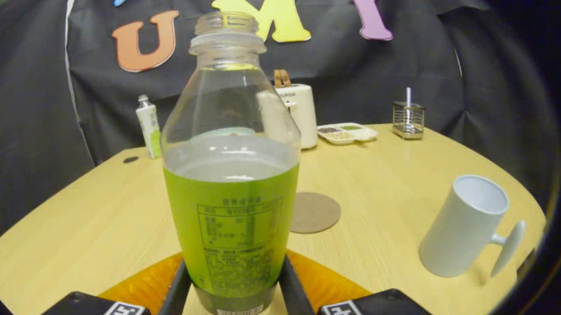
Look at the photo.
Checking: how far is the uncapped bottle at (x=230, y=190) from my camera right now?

About 79 millimetres.

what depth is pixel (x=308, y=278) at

About 104 millimetres.

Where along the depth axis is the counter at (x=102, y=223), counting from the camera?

About 239 millimetres.

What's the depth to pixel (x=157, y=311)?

About 61 millimetres.

